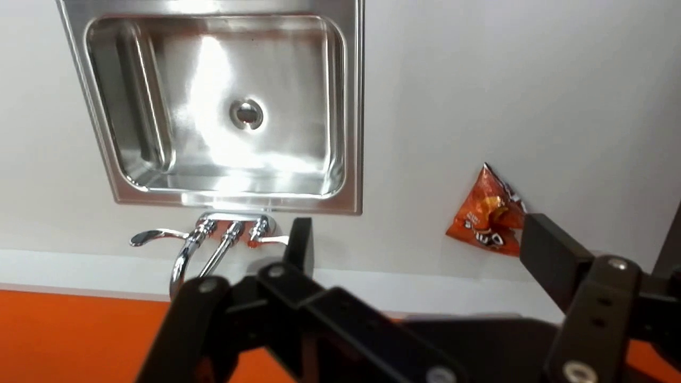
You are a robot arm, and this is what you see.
Q1. Estimate depth: the point at x=59, y=25.
A1. 0.620 m from the camera.

Q2. Tell me the distance between the camera and the orange snack bag near x=487, y=215.
A2. I'd estimate 0.619 m.

Q3. camera to the point at x=118, y=155 longer than camera to the point at x=646, y=40?
A3. yes

Q4. how far away is the point at x=599, y=213 from the camera in this shot
A4. Maybe 0.662 m.

